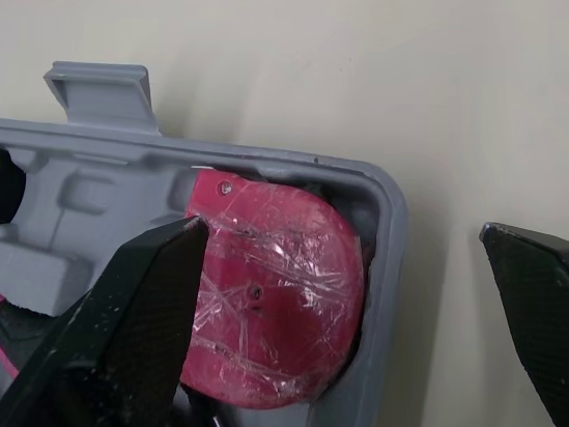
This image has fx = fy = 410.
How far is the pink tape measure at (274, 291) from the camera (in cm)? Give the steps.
True size ≈ 5.5 cm
Opposite edges: (271, 409), (277, 184)
Size in the image = √((277 - 271)² + (409 - 184)²) = 225 px
Distance from the camera = focal length · true size / size in the image = 410 · 5.5 / 225 = 10.0 cm
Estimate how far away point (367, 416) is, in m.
0.091
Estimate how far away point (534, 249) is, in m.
0.078
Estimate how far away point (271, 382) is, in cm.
9.5
